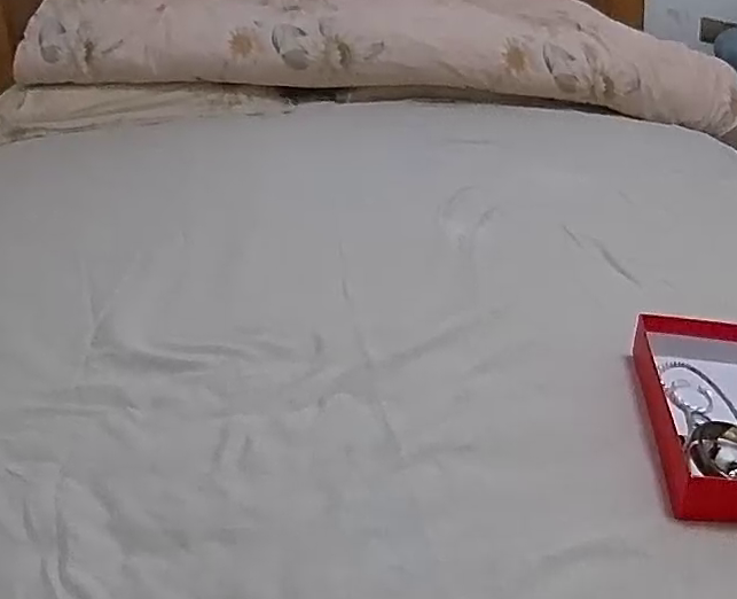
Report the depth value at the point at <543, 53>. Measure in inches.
About 55.8 inches
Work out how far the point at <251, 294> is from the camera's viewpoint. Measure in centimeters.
About 68.1 centimeters
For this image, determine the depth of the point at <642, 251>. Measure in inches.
About 31.2 inches
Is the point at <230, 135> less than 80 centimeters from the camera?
No
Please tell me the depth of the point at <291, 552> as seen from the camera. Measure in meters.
About 0.381 meters
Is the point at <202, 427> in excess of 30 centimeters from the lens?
Yes
